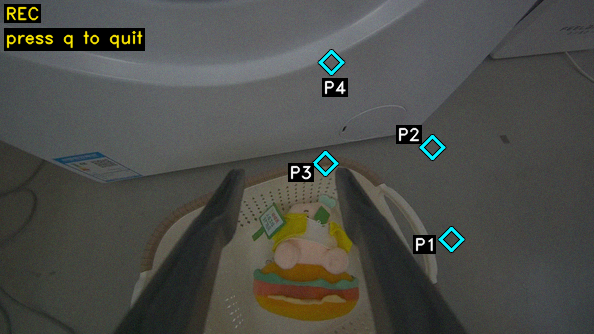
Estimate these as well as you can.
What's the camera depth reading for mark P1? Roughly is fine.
Around 407 millimeters.
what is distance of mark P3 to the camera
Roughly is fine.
295 millimeters or so.
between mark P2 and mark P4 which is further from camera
Mark P2 is the more distant one.
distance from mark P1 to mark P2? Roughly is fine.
186 millimeters or so.
